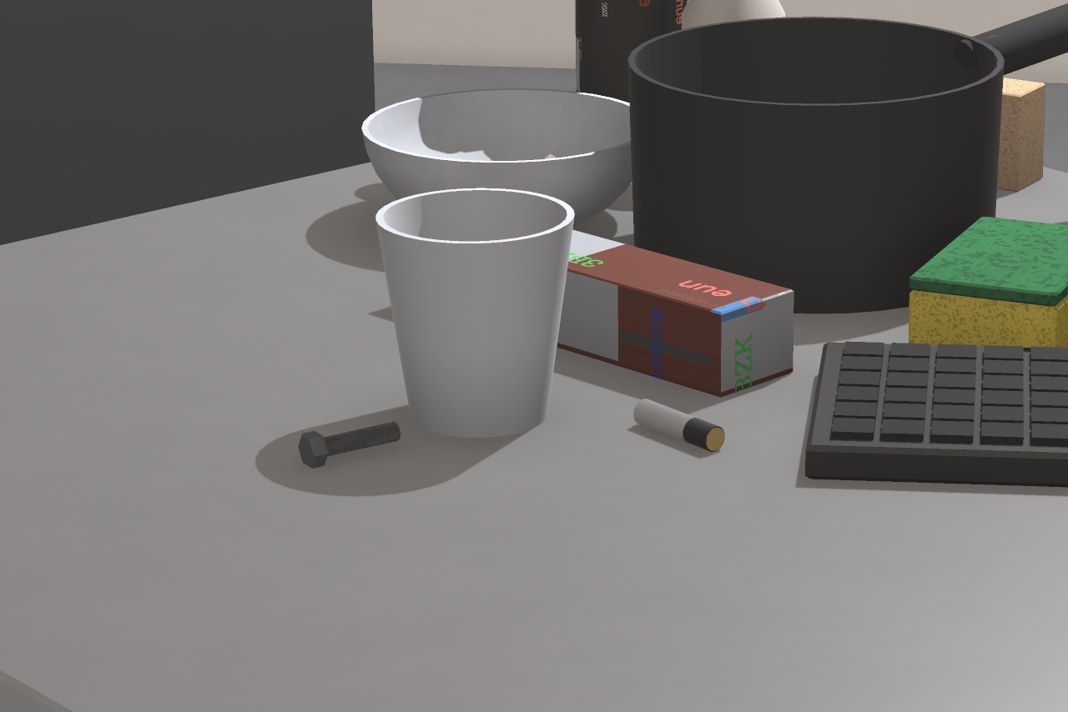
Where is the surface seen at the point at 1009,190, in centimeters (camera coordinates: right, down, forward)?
(23.3, -8.1, 173.5)

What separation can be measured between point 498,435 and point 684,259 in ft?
0.654

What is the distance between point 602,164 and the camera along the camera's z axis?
163.1 cm

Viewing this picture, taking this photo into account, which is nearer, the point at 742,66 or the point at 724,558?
the point at 724,558

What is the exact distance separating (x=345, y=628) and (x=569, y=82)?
13.461 feet

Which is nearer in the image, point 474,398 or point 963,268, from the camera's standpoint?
point 474,398

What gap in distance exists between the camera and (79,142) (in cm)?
209.3

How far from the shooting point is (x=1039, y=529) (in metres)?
1.301

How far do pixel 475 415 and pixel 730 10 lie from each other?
0.377m

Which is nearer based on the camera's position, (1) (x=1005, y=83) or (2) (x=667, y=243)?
(2) (x=667, y=243)

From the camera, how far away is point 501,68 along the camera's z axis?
17.660 ft

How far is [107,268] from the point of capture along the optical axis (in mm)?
1632

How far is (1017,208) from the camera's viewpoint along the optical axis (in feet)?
5.592

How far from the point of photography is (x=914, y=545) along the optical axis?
128.8 cm

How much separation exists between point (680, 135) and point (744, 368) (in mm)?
146

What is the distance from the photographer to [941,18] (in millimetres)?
5250

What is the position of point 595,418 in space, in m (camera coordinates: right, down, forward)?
(0.025, 0.025, 1.425)

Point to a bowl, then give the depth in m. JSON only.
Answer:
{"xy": [506, 138], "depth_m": 1.742}

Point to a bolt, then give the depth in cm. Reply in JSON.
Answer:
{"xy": [344, 442], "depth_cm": 137.9}
